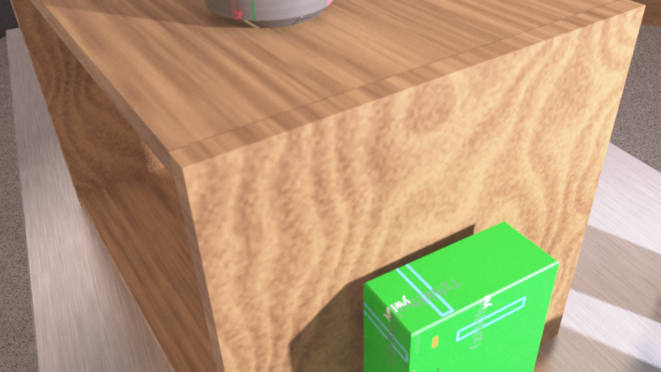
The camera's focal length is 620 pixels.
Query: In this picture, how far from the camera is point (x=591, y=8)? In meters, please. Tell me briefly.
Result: Estimated at 0.31 metres.
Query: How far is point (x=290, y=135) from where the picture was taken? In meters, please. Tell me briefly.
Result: Maybe 0.22 metres.
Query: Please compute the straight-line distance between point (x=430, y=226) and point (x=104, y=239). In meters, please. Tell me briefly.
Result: I get 0.35 metres.
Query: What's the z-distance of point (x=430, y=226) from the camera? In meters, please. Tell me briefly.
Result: The camera is 0.30 metres from point (x=430, y=226).
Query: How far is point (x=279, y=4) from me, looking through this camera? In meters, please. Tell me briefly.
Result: It's about 0.29 metres away.
